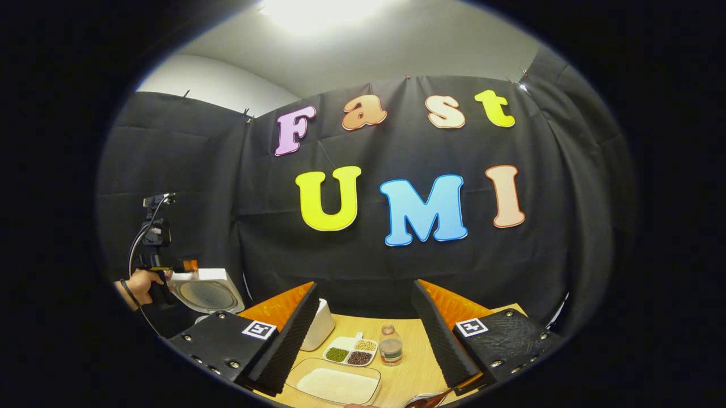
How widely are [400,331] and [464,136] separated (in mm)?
937

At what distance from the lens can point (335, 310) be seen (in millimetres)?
748

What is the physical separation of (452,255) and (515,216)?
1.113ft

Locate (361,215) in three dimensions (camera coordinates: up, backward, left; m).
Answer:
(-0.039, -0.761, 0.019)

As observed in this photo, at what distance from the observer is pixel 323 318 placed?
50.5 centimetres

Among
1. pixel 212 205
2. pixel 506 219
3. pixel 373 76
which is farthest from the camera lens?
pixel 373 76

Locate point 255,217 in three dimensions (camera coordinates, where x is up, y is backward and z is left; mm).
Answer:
(-71, -896, 622)

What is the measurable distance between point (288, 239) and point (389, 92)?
3.373 ft

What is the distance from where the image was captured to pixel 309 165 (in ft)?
2.782

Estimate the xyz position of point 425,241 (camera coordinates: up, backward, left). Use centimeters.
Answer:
(-15.6, -68.1, -23.7)

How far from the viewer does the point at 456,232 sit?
651 millimetres

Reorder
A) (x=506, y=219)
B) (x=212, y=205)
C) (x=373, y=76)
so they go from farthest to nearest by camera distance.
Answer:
1. (x=373, y=76)
2. (x=212, y=205)
3. (x=506, y=219)

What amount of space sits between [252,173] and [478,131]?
1217 millimetres

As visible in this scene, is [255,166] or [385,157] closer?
[385,157]

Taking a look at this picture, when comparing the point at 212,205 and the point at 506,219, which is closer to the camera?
the point at 506,219

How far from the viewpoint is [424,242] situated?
681mm

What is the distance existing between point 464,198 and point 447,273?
35.3 cm

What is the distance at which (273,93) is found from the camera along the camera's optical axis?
5.473 feet

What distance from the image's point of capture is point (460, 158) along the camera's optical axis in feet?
2.216

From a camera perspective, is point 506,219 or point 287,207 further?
point 287,207

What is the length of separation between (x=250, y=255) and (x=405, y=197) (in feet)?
3.056

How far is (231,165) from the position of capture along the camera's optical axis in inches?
33.83

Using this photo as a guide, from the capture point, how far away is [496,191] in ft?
2.015
